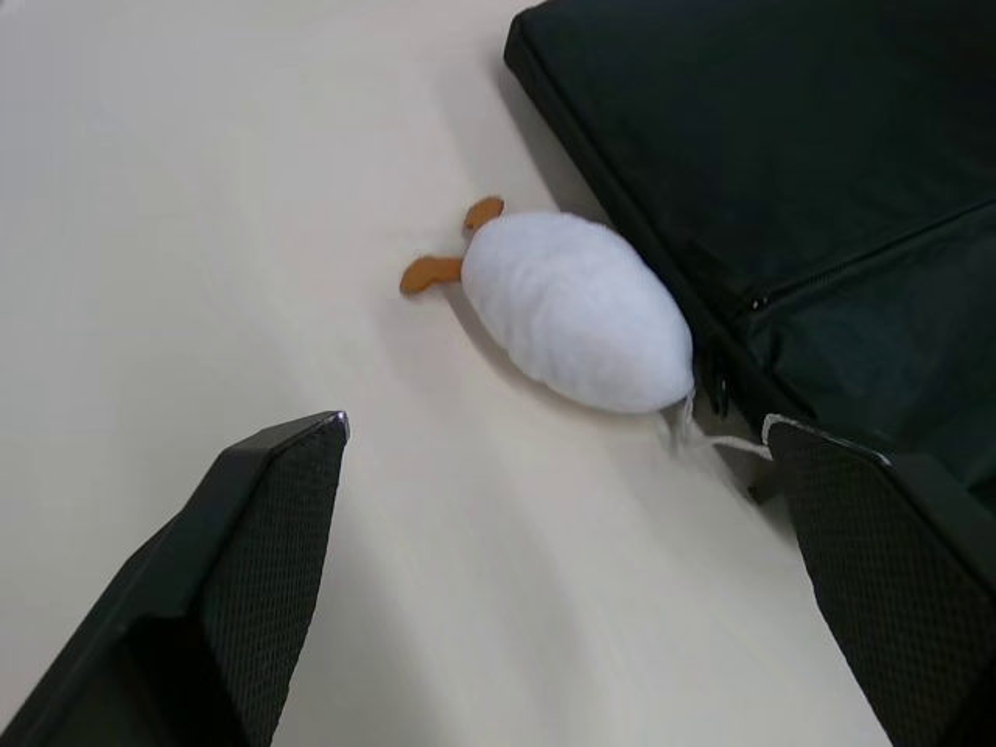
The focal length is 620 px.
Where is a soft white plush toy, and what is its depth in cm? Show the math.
Pixel: (557, 287)
Edges: (471, 237), (692, 385)
Size in the image = sqrt((692 - 471)^2 + (385 - 237)^2) = 266 px
Real size: about 9.6 cm
Distance from the camera = focal length * real size / size in the image = 620 * 9.6 / 266 = 22.4 cm
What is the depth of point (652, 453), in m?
0.207
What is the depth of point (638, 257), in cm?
22.4
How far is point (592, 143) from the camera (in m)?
0.257
